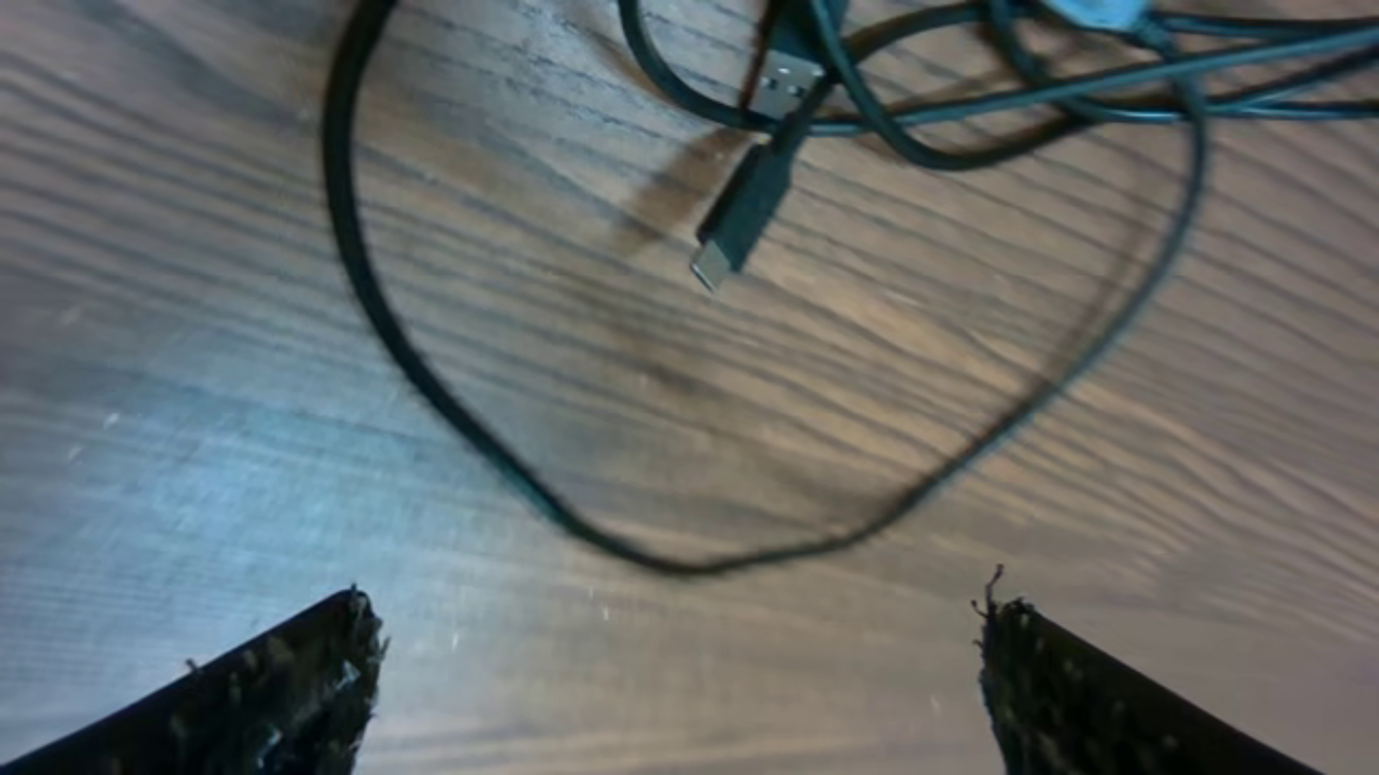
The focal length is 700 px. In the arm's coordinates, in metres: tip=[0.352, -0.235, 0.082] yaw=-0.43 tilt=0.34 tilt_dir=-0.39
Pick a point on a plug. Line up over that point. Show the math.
Plug: at (791, 61)
Spot straight below the gripper: (567, 378)
Gap right in the image ≈ 0.053 m
Gap up in the image ≈ 0.072 m
Image right, in the arm's axes = (cos(yaw), sin(yaw)) = (cos(-0.43), sin(-0.43)) = (0.909, -0.417)
Image up, in the arm's axes = (-sin(yaw), cos(yaw)) = (0.417, 0.909)
Move = gap right * image right + gap up * image up = 0.053 * (0.909, -0.417) + 0.072 * (0.417, 0.909) = (0.078, 0.043) m
Target = tip + move = (0.352, -0.235) + (0.078, 0.043) = (0.430, -0.192) m
Length of the move = sqrt(0.078^2 + 0.043^2) = 0.089 m
Lined up before the move (within 0.02 m)? 0.089 >= 0.02, so no
